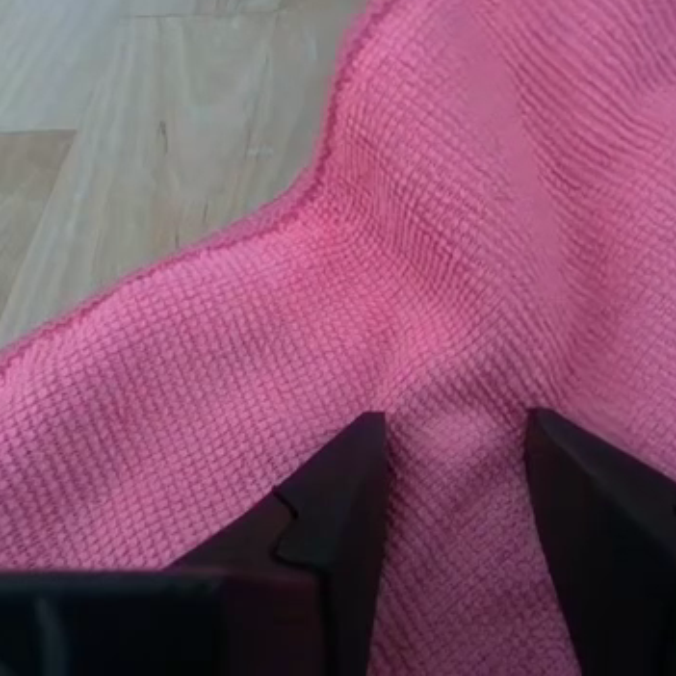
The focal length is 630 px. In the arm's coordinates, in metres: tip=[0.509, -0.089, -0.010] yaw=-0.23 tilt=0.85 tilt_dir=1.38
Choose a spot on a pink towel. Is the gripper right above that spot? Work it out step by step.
Pink towel: pixel (453, 430)
Where the gripper would land: (459, 442)
Offset right in the picture ≈ -0.001 m
Offset up in the picture ≈ 0.001 m
Picture right, in the arm's axes = (cos(yaw), sin(yaw)) = (cos(-0.23), sin(-0.23)) = (0.974, -0.228)
Picture up, in the arm's axes = (-sin(yaw), cos(yaw)) = (0.228, 0.974)
Move = offset right * picture right + offset up * picture up = -0.001 * (0.974, -0.228) + 0.001 * (0.228, 0.974) = (-0.001, 0.001) m
Goal = tip + move = (0.509, -0.089) + (-0.001, 0.001) = (0.508, -0.088) m
Distance to move = sqrt((-0.001)^2 + 0.001^2) = 0.001 m
Lined up (within 0.02 m)? 0.001 < 0.02, so yes
